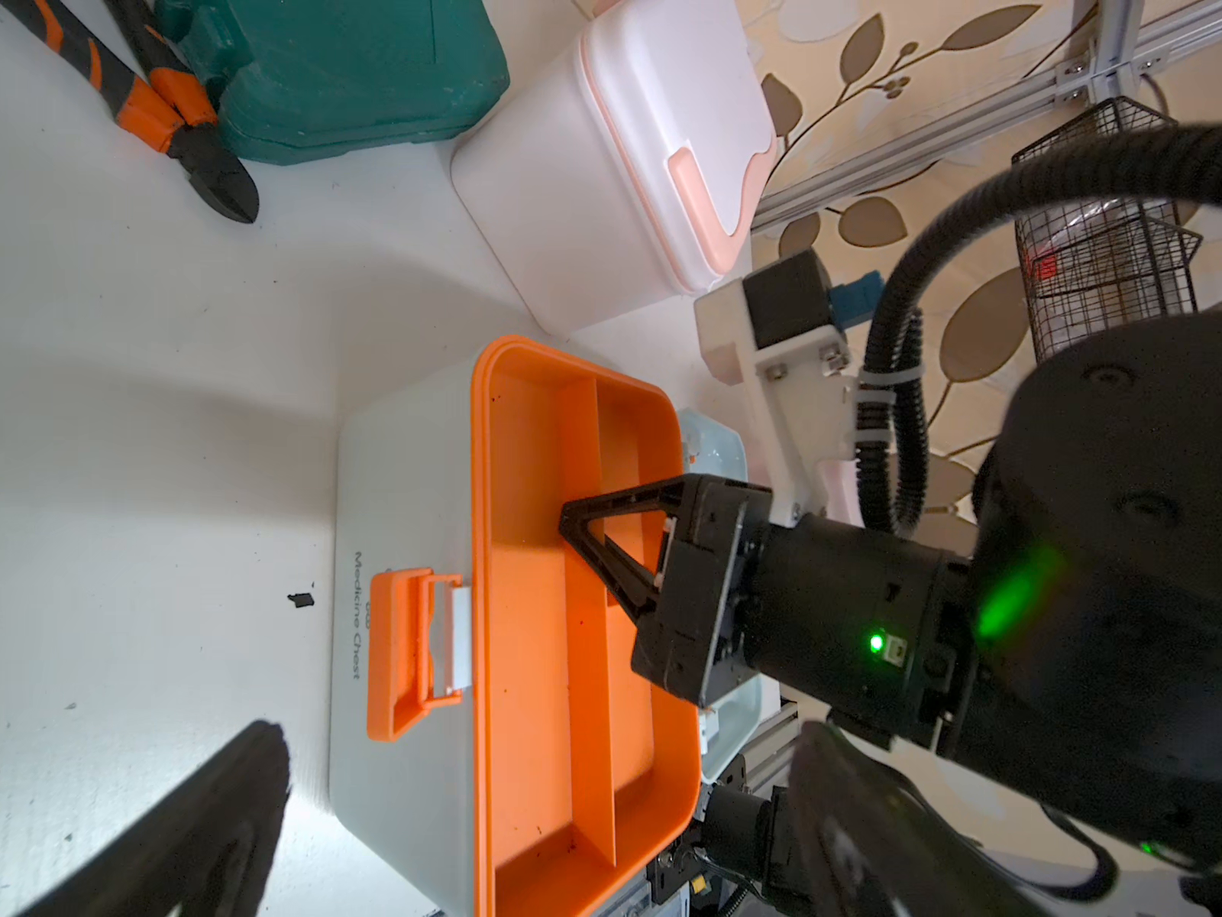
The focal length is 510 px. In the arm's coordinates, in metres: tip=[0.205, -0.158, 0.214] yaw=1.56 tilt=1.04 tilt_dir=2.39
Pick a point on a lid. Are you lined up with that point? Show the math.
Lid: at (667, 62)
Spot straight below the gripper: (194, 651)
Offset right in the image: about 0.141 m
Offset up in the image: about 0.288 m
Image right, in the arm's axes = (cos(yaw), sin(yaw)) = (cos(1.56), sin(1.56)) = (0.011, 1.000)
Image up, in the arm's axes = (-sin(yaw), cos(yaw)) = (-1.000, 0.011)
Move = offset right * image right + offset up * image up = 0.141 * (0.011, 1.000) + 0.288 * (-1.000, 0.011) = (-0.286, 0.144) m
Target = tip + move = (0.205, -0.158) + (-0.286, 0.144) = (-0.081, -0.014) m
Length of the move = sqrt((-0.286)^2 + 0.144^2) = 0.320 m
Lined up (within 0.02 m)? 0.320 >= 0.02, so no
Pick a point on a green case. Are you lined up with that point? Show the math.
Green case: at (325, 78)
Spot straight below the gripper: (194, 651)
Offset right in the image: about 0.005 m
Offset up in the image: about 0.246 m
Image right, in the arm's axes = (cos(yaw), sin(yaw)) = (cos(1.56), sin(1.56)) = (0.011, 1.000)
Image up, in the arm's axes = (-sin(yaw), cos(yaw)) = (-1.000, 0.011)
Move = offset right * image right + offset up * image up = 0.005 * (0.011, 1.000) + 0.246 * (-1.000, 0.011) = (-0.246, 0.008) m
Target = tip + move = (0.205, -0.158) + (-0.246, 0.008) = (-0.041, -0.150) m
Length of the move = sqrt((-0.246)^2 + 0.008^2) = 0.246 m
Lined up (within 0.02 m)? 0.246 >= 0.02, so no
